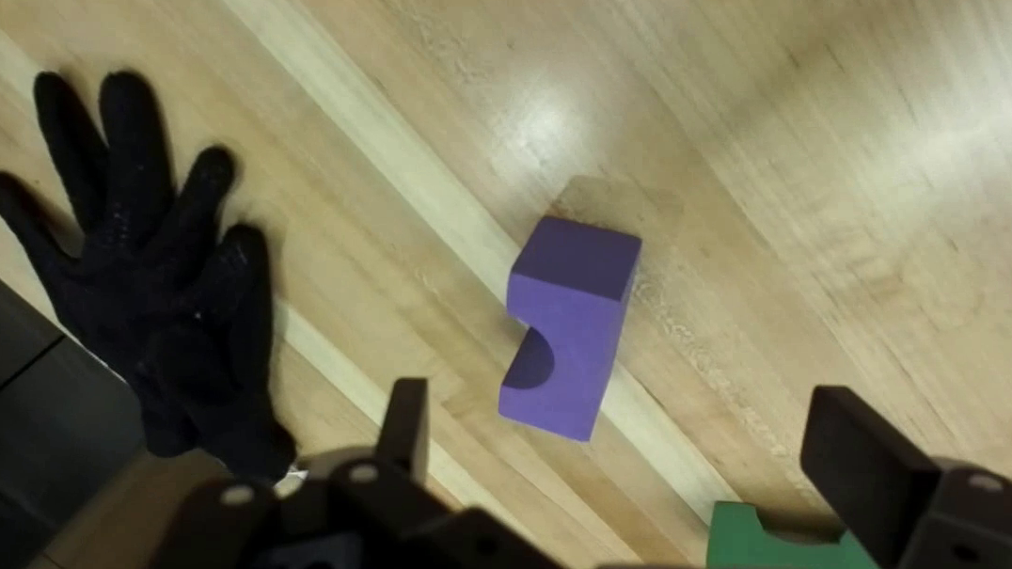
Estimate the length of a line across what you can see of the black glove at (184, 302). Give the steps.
Physical size ~ 25.4 cm
Edges: (46, 71), (287, 474)
Size in pixels = sqrt((287 - 46)**2 + (474 - 71)**2) = 470 px
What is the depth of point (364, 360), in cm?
35.6
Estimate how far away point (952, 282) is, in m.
0.215
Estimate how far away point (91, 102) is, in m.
0.310
